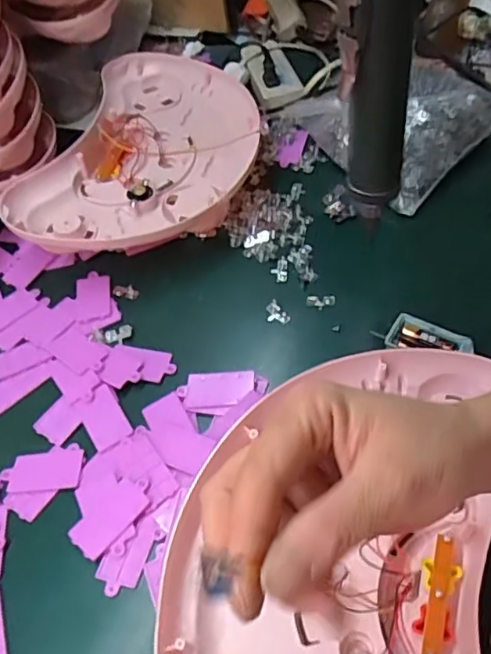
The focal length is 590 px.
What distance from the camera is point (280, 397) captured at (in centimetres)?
43.9

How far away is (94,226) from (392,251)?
1.032ft

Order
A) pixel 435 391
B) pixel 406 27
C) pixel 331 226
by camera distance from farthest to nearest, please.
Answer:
pixel 331 226, pixel 435 391, pixel 406 27

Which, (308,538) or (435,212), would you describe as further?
(435,212)

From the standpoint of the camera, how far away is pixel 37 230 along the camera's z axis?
2.093 ft

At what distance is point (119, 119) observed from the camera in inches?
28.70

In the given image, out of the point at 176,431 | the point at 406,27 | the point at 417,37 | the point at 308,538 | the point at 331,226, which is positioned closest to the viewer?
the point at 308,538

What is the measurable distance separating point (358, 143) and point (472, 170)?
29.8 cm

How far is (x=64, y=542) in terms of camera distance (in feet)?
1.533

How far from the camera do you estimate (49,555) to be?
464 mm

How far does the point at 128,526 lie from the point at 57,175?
403 mm

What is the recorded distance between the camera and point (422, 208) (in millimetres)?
623

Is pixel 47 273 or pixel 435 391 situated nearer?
pixel 435 391

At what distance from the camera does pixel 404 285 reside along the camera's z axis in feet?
1.852

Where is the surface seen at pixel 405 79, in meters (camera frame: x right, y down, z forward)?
(0.105, -0.161, 0.381)

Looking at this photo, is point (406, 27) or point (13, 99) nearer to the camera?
point (406, 27)

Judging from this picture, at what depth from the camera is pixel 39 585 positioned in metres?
0.451

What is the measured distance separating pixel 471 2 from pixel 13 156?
576mm

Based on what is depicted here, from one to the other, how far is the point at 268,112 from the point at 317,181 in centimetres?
12.9

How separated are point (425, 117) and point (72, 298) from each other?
1.426 ft

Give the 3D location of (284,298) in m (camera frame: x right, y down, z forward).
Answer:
(0.041, -0.028, 0.587)

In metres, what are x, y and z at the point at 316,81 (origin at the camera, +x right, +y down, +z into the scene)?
(0.089, -0.303, 0.733)

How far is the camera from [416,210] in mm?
623
